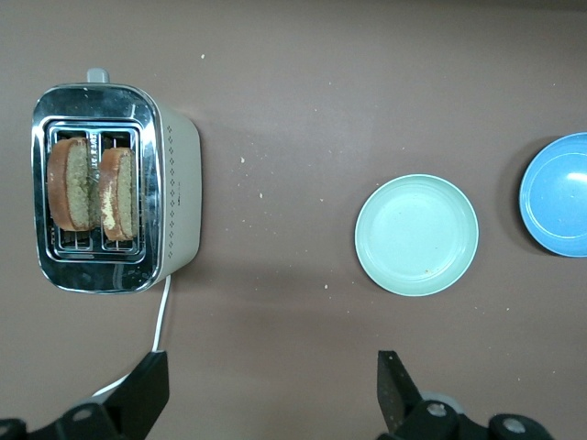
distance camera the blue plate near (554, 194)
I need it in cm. 57.0
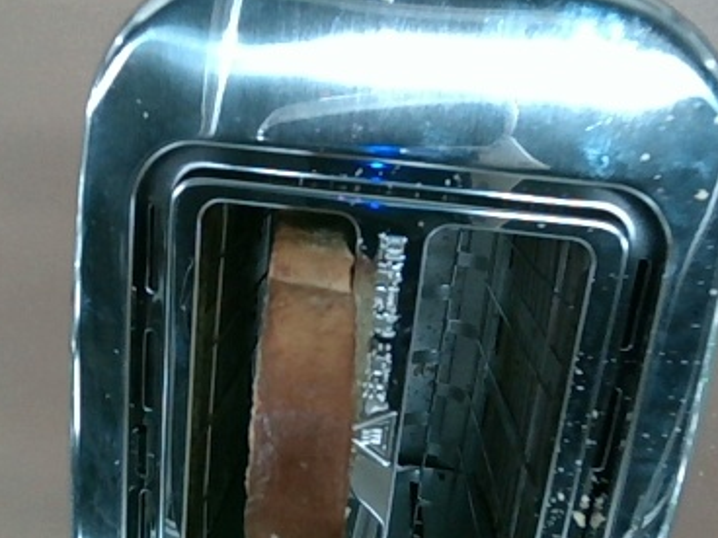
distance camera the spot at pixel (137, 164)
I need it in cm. 16.3
